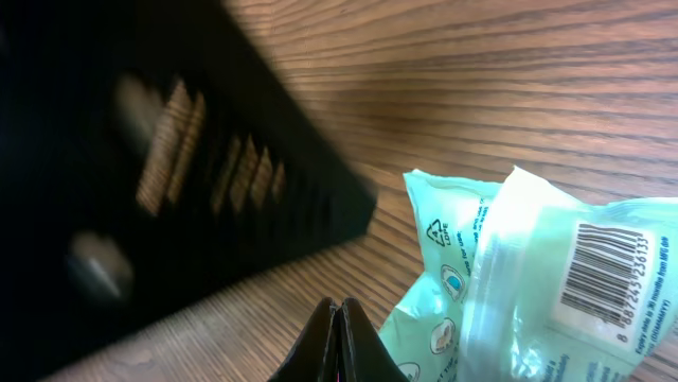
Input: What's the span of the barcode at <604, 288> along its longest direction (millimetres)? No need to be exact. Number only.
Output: 26
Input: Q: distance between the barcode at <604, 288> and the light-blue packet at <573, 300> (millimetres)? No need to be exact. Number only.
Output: 7
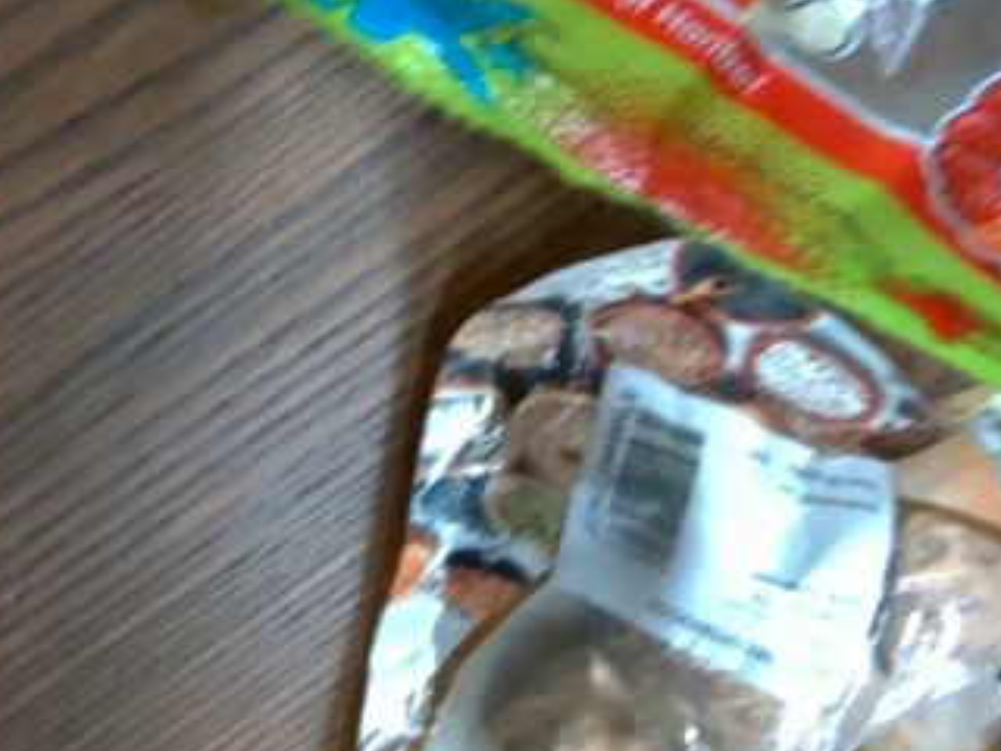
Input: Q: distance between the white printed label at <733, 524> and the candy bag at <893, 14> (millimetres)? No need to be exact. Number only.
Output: 77
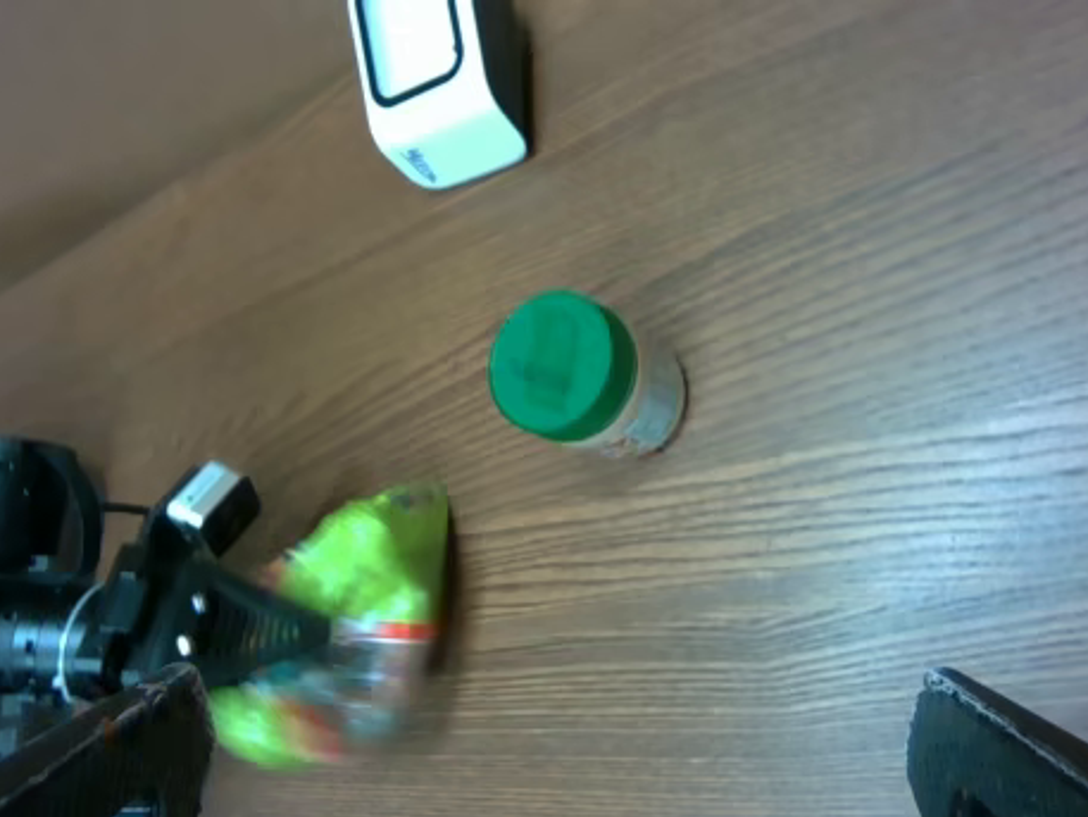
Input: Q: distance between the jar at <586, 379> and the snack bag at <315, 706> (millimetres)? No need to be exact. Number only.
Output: 222
